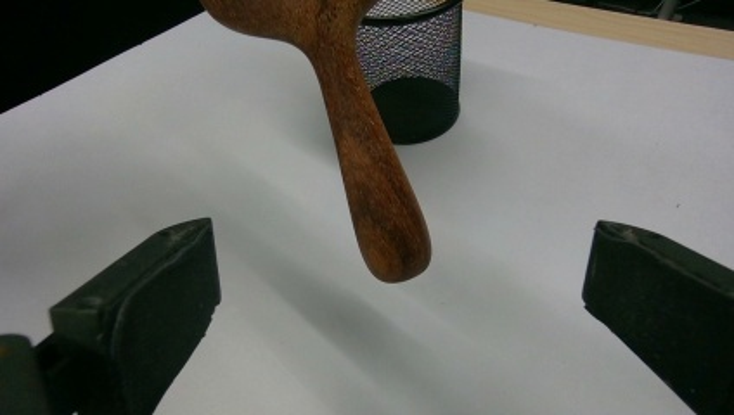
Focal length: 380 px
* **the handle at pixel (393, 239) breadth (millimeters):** 23
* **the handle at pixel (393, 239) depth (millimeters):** 149
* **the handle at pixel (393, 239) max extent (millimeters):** 97
